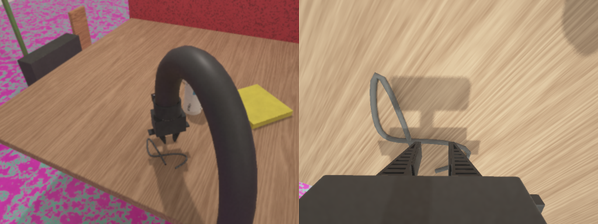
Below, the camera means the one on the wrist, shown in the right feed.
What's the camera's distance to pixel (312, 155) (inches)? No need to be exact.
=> Approx. 6 in.
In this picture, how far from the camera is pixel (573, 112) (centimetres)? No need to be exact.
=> Approx. 15 cm.
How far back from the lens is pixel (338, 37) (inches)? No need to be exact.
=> Approx. 4 in.
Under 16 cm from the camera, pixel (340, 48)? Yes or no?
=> Yes.
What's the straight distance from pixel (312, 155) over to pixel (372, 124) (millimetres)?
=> Approx. 94 mm.
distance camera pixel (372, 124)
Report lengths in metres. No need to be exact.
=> Approx. 0.14 m.
